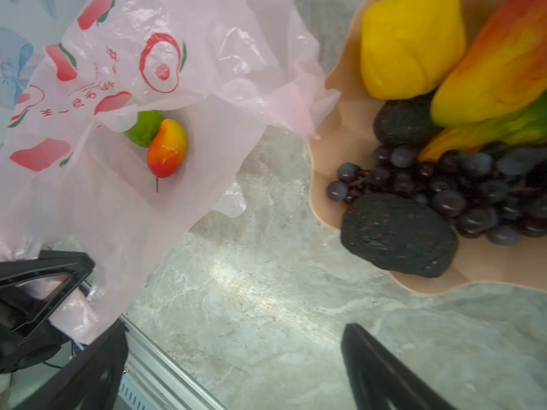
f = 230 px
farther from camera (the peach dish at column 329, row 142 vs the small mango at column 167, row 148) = The small mango.
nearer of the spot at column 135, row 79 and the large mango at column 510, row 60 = The large mango at column 510, row 60.
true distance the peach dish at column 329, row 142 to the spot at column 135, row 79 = 24.8 cm.
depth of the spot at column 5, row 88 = 40.1 cm.
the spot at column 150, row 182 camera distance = 37.7 cm.
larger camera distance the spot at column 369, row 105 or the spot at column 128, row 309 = The spot at column 128, row 309.
